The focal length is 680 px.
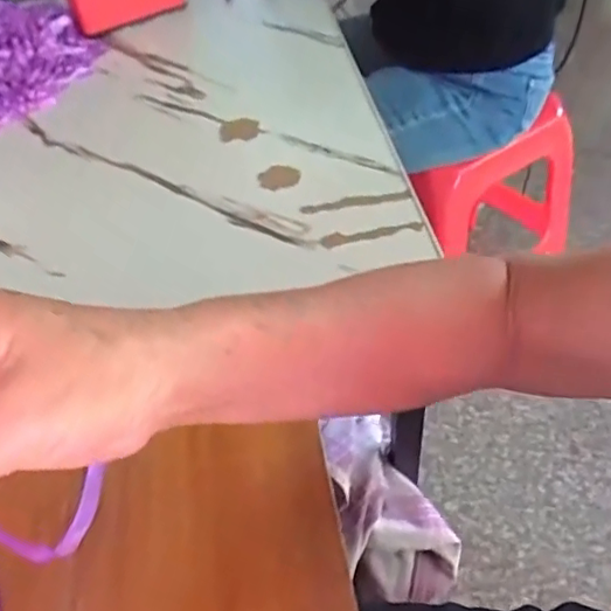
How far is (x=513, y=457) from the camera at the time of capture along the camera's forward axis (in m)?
1.20

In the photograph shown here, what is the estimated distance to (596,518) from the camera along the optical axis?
3.720ft

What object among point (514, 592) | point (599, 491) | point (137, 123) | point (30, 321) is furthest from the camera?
point (599, 491)

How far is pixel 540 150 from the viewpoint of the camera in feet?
3.92

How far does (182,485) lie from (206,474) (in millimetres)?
14

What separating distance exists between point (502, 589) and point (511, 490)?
0.17 m

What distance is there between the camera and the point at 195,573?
1.155 feet

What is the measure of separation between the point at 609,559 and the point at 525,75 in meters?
0.76

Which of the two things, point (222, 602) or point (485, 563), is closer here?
point (222, 602)

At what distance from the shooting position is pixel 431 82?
1011 mm

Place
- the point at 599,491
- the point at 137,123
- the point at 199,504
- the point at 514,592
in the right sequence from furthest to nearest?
the point at 599,491
the point at 514,592
the point at 137,123
the point at 199,504

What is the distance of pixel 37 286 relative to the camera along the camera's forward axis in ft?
1.93

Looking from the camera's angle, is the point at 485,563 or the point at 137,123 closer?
the point at 137,123

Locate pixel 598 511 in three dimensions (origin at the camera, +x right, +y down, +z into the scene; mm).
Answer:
(495, 347, 1154)

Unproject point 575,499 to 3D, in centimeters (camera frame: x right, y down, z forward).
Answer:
(45.8, 32.9, 116.0)

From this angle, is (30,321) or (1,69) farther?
(1,69)

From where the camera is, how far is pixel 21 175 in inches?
27.24

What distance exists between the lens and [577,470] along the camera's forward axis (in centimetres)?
118.2

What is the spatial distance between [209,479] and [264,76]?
65.9 cm

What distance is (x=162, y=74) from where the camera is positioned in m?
0.83

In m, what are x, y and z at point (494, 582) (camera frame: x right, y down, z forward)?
(0.298, 0.436, 1.075)

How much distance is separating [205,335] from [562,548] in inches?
40.97

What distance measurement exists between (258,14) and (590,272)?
77.2cm
